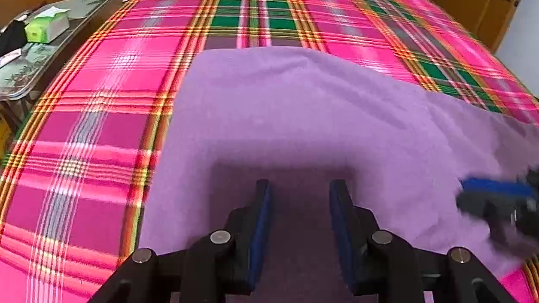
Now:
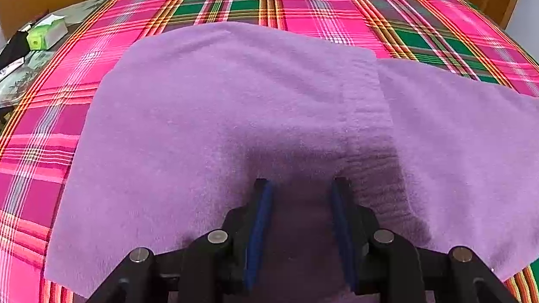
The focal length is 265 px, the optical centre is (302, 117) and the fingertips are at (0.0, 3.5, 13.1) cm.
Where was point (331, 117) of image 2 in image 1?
[410, 143]
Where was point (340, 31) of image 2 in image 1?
[375, 60]
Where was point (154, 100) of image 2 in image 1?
[256, 119]
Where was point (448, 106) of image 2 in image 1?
[472, 134]
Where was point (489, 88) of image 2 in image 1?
[497, 116]
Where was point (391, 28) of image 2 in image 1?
[414, 59]
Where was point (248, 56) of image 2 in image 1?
[332, 84]
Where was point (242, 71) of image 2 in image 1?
[333, 98]
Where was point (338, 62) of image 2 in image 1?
[402, 96]
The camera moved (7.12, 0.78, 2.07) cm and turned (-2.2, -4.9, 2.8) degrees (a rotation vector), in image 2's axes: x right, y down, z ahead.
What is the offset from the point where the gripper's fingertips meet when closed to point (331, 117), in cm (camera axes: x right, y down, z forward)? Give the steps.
Match in image 1: (410, 143)
Lens distortion: small
Without the rotation = (410, 143) rotated by (2.2, 4.9, -2.8) degrees = (438, 128)
Parallax in x = 438 − 331 = 107 px
Pixels from centre = 438 − 302 = 136 px
Depth = (focal length × move right − pixels from centre × move ahead) ÷ parallax = (265 × 7.12 − 136 × 2.07) ÷ 107 = (1886.8 − 281.52) ÷ 107 = 1605.28 ÷ 107 = 15.0 cm
Right of the camera = (x − centre x) × depth ÷ focal length = (331 − 302) × 15.0 ÷ 265 = 1.6 cm
Down from the camera = (y − centre y) × depth ÷ focal length = (117 − 117) × 15.0 ÷ 265 = 0.0 cm
Offset = (right, down, depth) − fingertips = (1.6, 0.0, 15.0) − (0.0, 3.5, 13.1) = (1.6, -3.5, 1.9) cm
Would closing now pinch that exact spot? no
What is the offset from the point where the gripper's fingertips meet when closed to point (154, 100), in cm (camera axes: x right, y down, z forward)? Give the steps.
Match in image 1: (256, 119)
Lens distortion: too large to triangulate
Depth ≈ 13.9 cm
Right of the camera ≈ -8.7 cm
Down from the camera ≈ -1.0 cm
Offset = (right, down, depth) − fingertips = (-8.7, -1.0, 13.9) − (0.0, 3.5, 13.1) = (-8.7, -4.5, 0.8) cm
Would closing now pinch that exact spot? no
